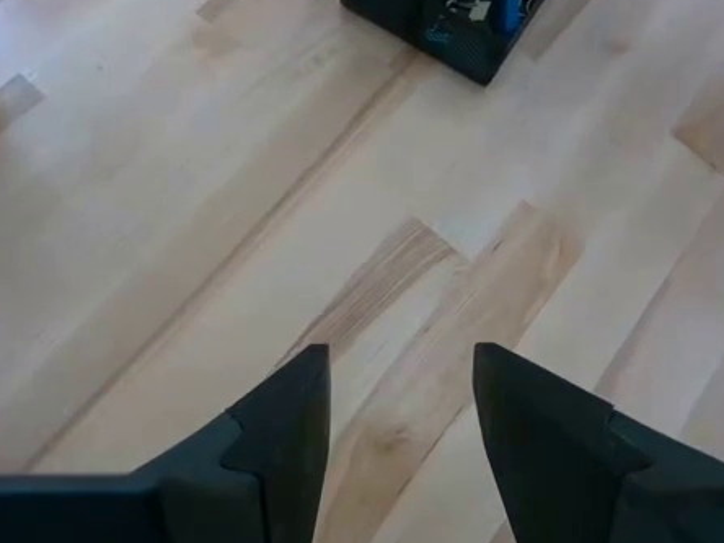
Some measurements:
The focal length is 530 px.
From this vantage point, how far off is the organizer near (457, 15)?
Approximately 31.5 centimeters.

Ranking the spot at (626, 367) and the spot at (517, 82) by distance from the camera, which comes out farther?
The spot at (517, 82).

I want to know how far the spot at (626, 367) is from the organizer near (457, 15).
Approximately 22.2 centimeters.

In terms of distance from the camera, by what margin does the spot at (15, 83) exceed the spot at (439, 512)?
Approximately 4.5 centimeters.

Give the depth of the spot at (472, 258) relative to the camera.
Approximately 28.3 centimeters.

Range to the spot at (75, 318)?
Approximately 26.1 centimeters.

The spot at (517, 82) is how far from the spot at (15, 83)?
Approximately 28.9 centimeters.

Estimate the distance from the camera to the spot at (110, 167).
Approximately 28.3 centimeters.

